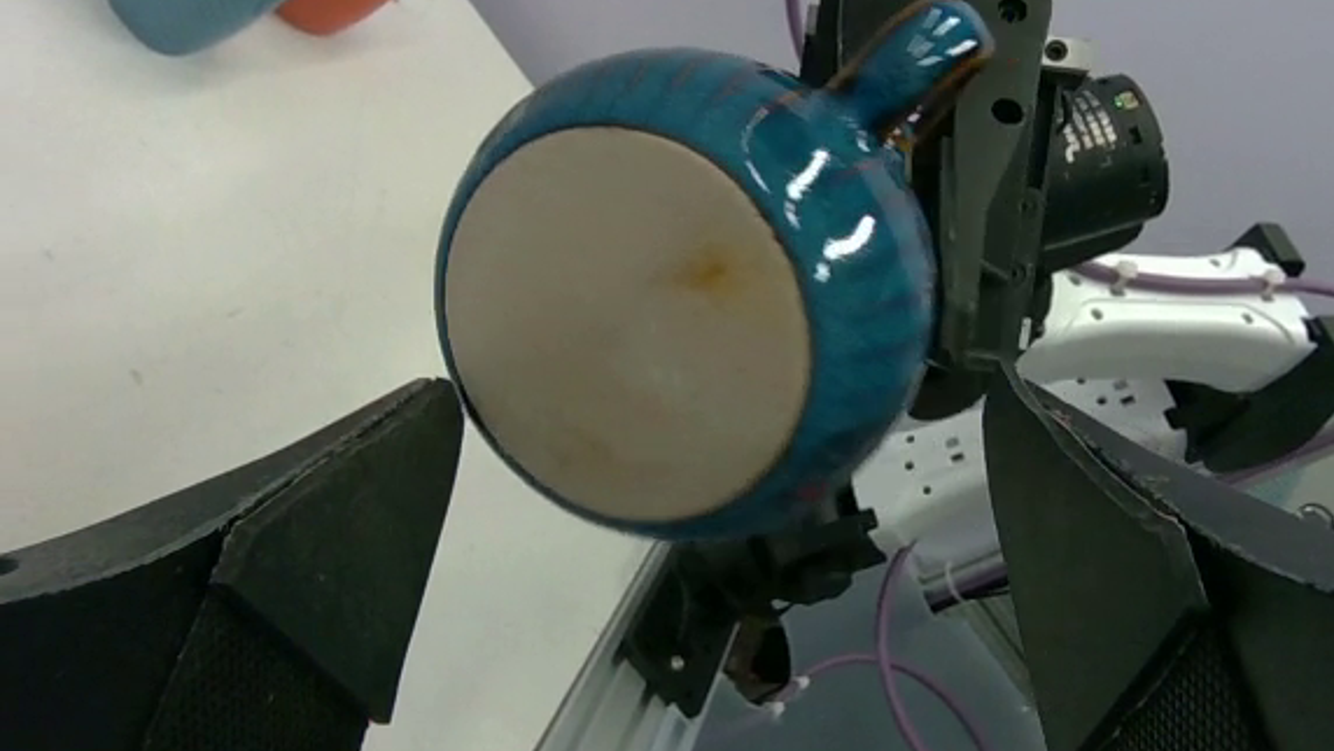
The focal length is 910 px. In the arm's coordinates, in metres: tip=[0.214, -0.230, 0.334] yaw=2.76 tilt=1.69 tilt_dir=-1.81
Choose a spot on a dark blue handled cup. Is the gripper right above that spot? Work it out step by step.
Dark blue handled cup: pixel (686, 271)
Spot straight below the gripper: below the image
Offset right in the image ≈ -0.025 m
Offset up in the image ≈ 0.005 m
Image right, in the arm's axes = (cos(yaw), sin(yaw)) = (cos(2.76), sin(2.76)) = (-0.928, 0.372)
Image up, in the arm's axes = (-sin(yaw), cos(yaw)) = (-0.372, -0.928)
Move = offset right * image right + offset up * image up = -0.025 * (-0.928, 0.372) + 0.005 * (-0.372, -0.928) = (0.021, -0.014) m
Target = tip + move = (0.214, -0.230) + (0.021, -0.014) = (0.235, -0.244) m
Length of the move = sqrt(0.021^2 + (-0.014)^2) = 0.025 m
Lined up (within 0.02 m)? 0.025 >= 0.02, so no
